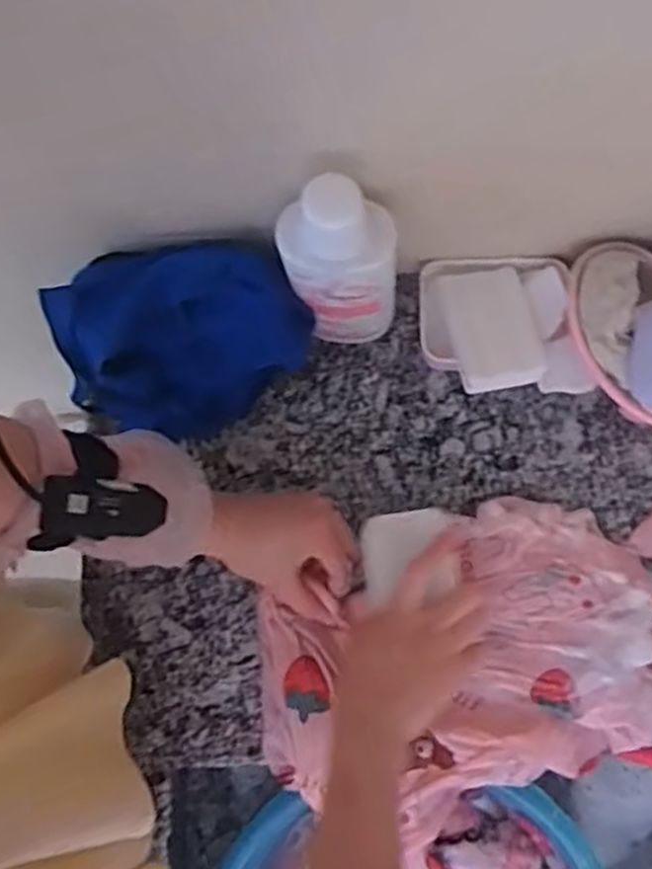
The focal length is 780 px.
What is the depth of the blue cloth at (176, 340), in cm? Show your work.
Edges: (46, 324), (314, 324)
Physical size ≈ 20.8 cm
Apparent size = 314 − 46 = 268 px
Depth = focal length × physical size ÷ apparent size = 780 × 20.8 ÷ 268 = 60.5 cm
